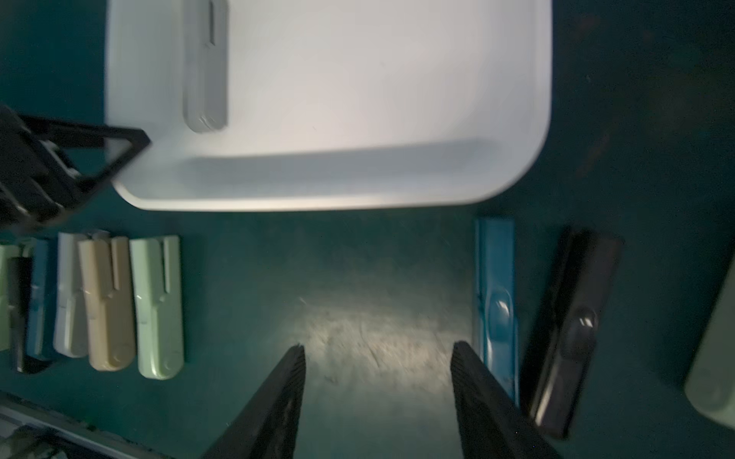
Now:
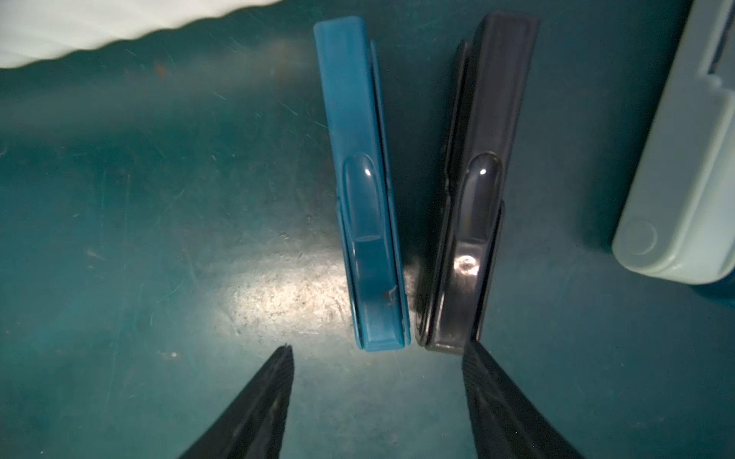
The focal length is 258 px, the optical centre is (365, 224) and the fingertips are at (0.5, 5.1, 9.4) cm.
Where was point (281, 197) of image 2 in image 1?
[430, 292]
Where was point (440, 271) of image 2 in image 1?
[546, 375]
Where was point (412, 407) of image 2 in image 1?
out of view
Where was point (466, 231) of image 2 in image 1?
[569, 354]
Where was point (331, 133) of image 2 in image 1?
[487, 277]
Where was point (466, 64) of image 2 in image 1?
[572, 247]
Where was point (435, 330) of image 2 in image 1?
[538, 417]
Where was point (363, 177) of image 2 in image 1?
[502, 306]
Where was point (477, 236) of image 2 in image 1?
[576, 359]
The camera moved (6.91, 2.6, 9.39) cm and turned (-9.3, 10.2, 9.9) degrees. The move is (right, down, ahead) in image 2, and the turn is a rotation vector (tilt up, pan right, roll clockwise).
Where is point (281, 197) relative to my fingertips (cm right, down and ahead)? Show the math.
Same point in image 1: (430, 292)
Lens distortion: small
Without the rotation = (430, 292) rotated by (9.3, -10.2, -9.9) degrees = (388, 240)
Shift in x = 388 - 281 = 107 px
Pixels from centre = 388 - 365 = 23 px
Depth = (focal length * move right - pixels from centre * move ahead) / shift = (258 * 6.91 - 23 * 9.39) / 107 = (1782.78 - 215.97) / 107 = 1566.81 / 107 = 14.6 cm
Right of the camera = (x - centre x) * depth / focal length = (281 - 365) * 14.6 / 258 = -4.8 cm
Down from the camera = (y - centre y) * depth / focal length = (197 - 224) * 14.6 / 258 = -1.5 cm
Offset = (right, down, depth) - fingertips = (-4.8, -1.5, 14.6) - (0.5, 5.1, 9.4) = (-5.3, -6.6, 5.2) cm
Between the fingers? no
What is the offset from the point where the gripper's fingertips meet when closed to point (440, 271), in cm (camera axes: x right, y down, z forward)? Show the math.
Same point in image 1: (546, 375)
Lens distortion: small
Without the rotation = (546, 375) rotated by (9.3, -10.2, -9.9) degrees = (492, 288)
Shift in x = 492 - 440 = 52 px
Pixels from centre = 492 - 365 = 127 px
Depth = (focal length * move right - pixels from centre * move ahead) / shift = (258 * 6.91 - 127 * 9.39) / 52 = (1782.78 - 1192.53) / 52 = 590.25 / 52 = 11.4 cm
Right of the camera ~ 3.3 cm
Down from the camera ~ 1.9 cm
Offset = (right, down, depth) - fingertips = (3.3, 1.9, 11.4) - (0.5, 5.1, 9.4) = (2.8, -3.2, 2.0) cm
Between the fingers? no
